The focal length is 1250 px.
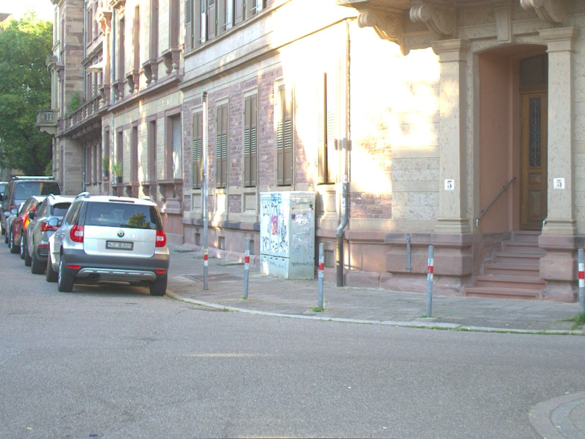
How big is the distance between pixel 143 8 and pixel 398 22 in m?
25.2

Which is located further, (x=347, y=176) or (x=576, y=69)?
(x=347, y=176)

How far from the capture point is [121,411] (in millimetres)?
8084

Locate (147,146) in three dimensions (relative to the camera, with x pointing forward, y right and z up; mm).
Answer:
(43675, -5044, 2539)

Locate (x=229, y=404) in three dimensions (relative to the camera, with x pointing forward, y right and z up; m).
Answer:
(8.30, -0.42, -1.22)

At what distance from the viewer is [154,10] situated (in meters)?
42.0

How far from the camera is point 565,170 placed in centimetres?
1853

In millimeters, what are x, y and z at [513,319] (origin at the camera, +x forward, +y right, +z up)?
(15771, 2784, -1244)

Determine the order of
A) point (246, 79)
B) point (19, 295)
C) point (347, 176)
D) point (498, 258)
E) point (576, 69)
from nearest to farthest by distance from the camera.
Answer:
point (19, 295), point (576, 69), point (498, 258), point (347, 176), point (246, 79)

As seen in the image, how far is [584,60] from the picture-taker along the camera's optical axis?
18.3m

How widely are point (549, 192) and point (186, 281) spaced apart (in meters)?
6.16

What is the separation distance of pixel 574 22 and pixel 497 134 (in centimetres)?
242

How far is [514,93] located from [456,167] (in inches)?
65.4

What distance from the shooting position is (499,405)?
28.3 ft

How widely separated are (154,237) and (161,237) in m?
0.12

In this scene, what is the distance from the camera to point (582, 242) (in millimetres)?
18370

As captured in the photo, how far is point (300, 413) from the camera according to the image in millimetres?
8124

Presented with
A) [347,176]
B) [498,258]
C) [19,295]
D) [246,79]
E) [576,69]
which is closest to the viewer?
[19,295]

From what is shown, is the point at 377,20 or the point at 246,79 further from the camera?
the point at 246,79

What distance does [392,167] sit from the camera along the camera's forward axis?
68.8 feet

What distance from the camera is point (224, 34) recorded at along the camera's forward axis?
3188 cm

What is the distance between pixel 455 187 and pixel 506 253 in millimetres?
1312
